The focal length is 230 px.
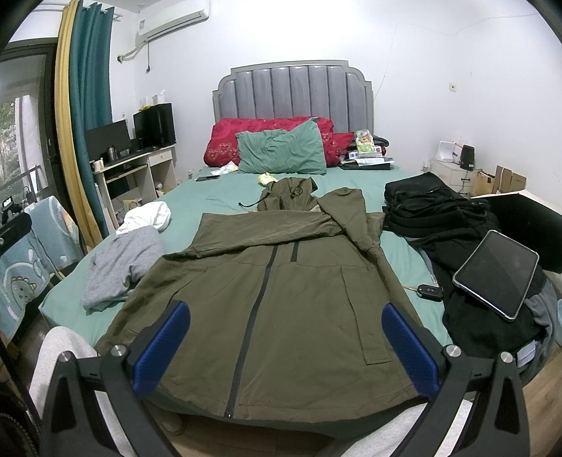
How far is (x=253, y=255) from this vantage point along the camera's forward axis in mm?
655

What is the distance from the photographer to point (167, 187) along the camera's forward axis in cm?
223.7

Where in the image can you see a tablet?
(498, 273)

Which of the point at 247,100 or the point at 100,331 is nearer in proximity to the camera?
the point at 100,331

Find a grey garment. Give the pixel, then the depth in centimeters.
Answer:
(122, 269), 52.1 centimeters

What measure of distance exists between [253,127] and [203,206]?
100.4 cm

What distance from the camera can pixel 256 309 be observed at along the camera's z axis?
0.466 meters

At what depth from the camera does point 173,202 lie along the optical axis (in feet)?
3.795

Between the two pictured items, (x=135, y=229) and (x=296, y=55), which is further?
(x=296, y=55)

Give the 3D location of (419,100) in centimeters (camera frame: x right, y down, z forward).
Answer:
(138.6, -131.6, 172.9)

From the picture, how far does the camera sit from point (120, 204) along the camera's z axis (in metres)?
1.744

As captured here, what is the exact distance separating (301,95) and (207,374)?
2.149 metres

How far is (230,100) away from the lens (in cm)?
191.6

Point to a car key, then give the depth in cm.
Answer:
[428, 292], 44.9 cm

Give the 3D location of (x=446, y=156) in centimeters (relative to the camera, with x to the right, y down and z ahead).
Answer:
(178.2, -79.9, 190.1)

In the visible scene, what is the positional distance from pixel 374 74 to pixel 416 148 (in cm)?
87.0

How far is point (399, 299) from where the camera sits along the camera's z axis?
1.408 ft

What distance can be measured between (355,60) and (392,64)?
38.2cm

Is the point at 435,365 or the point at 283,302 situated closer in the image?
the point at 435,365

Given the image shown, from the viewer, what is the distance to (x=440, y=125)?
5.921 feet
